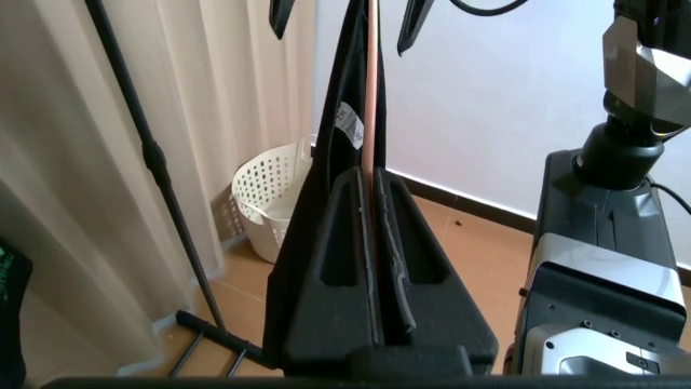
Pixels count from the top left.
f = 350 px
Input: What's the z-distance of pixel (73, 177) from the camera?
Output: Approximately 0.75 metres.
Input: Check whether the distance from the camera to pixel (485, 65) exceeds 0.7 metres.
Output: Yes.
Input: In terms of distance to the camera, which is greater: pixel (428, 48) or pixel (404, 134)?
Output: Pixel (404, 134) is deeper.
